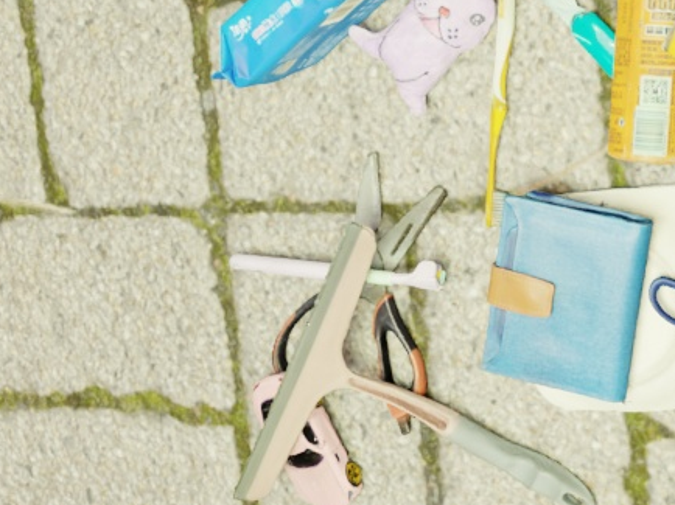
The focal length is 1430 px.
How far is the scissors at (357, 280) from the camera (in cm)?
109.5
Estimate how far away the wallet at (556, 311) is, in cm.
98.1
